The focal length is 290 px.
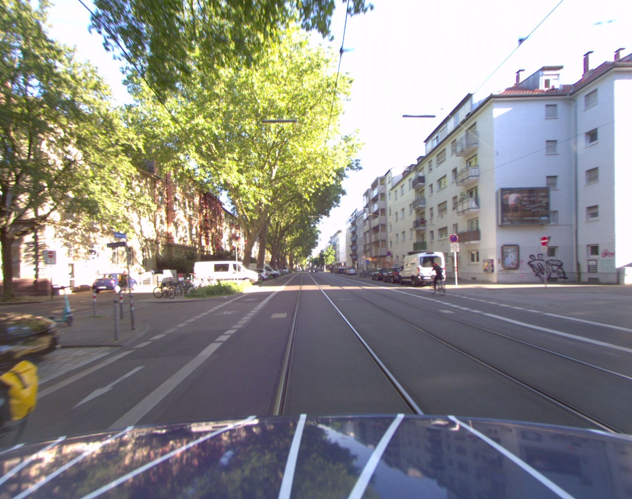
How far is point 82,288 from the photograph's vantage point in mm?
21272

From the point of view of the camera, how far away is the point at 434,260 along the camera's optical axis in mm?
22698

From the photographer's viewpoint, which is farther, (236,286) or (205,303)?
(236,286)

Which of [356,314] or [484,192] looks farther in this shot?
[484,192]

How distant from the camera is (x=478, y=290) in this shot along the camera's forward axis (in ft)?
59.1

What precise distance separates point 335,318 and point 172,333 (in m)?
4.90

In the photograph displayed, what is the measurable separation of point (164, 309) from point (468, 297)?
15009 mm

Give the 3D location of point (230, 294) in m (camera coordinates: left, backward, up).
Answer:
(5.55, -18.22, -2.97)

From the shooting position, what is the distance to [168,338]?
745 cm

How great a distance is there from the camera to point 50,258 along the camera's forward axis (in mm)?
15681

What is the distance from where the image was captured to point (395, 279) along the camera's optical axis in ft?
89.5

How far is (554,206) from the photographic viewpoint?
914 inches

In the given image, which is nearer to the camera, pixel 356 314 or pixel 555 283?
pixel 356 314

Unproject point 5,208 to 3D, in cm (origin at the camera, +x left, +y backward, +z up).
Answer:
(1738, -1556, 226)

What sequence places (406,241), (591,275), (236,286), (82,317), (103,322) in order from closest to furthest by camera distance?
(103,322) < (82,317) < (236,286) < (591,275) < (406,241)

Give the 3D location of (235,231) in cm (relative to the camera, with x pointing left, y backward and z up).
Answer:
(2046, -7212, 424)

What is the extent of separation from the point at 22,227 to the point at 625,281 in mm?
39944

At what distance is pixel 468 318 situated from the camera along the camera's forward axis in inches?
350

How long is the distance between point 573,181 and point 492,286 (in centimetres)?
1099

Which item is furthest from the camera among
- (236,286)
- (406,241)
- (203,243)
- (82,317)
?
(203,243)

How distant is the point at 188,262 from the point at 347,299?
25022 millimetres

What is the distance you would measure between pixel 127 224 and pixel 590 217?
115 feet

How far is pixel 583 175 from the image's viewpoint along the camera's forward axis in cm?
2257
